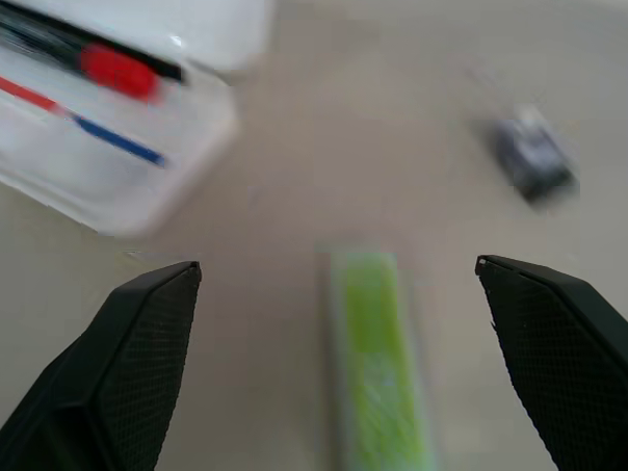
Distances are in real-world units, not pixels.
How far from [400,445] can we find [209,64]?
199 millimetres

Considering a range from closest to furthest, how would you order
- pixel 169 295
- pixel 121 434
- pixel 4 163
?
pixel 121 434 → pixel 169 295 → pixel 4 163

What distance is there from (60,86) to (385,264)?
0.195 metres

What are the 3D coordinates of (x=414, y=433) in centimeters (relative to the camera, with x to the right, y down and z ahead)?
(3.3, 6.5, 13.4)

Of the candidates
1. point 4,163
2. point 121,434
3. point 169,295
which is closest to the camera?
point 121,434

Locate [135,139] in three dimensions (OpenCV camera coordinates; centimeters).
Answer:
(-8.7, -4.7, 19.8)

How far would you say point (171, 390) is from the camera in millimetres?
80

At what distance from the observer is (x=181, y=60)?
0.707ft

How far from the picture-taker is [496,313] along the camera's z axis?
9.4 centimetres

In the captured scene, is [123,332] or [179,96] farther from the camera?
[179,96]

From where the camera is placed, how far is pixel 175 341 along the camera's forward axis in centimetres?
8.3

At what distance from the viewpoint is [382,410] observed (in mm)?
138

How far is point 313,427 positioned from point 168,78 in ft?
0.605

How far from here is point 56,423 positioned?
0.053 meters

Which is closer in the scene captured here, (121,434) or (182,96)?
(121,434)

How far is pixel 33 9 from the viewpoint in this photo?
8.66 inches

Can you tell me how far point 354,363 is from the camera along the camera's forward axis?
0.147 meters

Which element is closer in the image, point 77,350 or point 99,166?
point 77,350

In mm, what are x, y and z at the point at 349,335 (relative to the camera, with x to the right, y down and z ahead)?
(13, 37, 152)

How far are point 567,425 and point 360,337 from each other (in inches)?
3.42

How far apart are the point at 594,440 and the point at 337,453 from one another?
0.088m

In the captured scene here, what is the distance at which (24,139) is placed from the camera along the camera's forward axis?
0.646 feet

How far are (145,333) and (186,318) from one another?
0.025 metres
